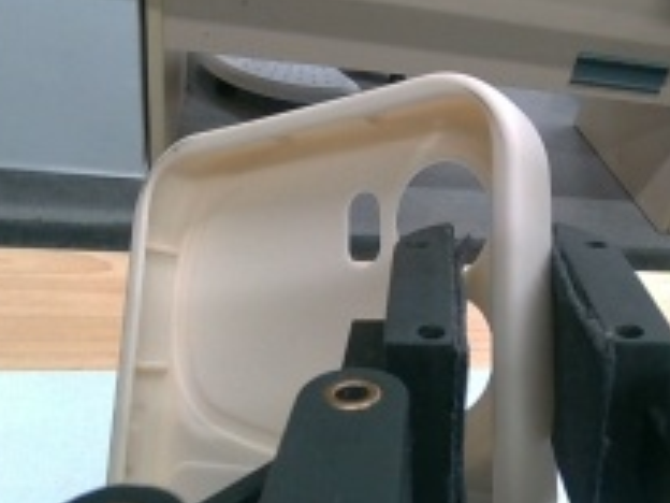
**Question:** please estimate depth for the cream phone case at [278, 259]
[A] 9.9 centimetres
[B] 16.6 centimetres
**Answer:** [B]

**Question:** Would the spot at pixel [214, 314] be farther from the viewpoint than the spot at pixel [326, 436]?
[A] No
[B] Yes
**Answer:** [B]

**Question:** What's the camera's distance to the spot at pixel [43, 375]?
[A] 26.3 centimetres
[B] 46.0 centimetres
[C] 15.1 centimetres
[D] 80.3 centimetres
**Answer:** [A]

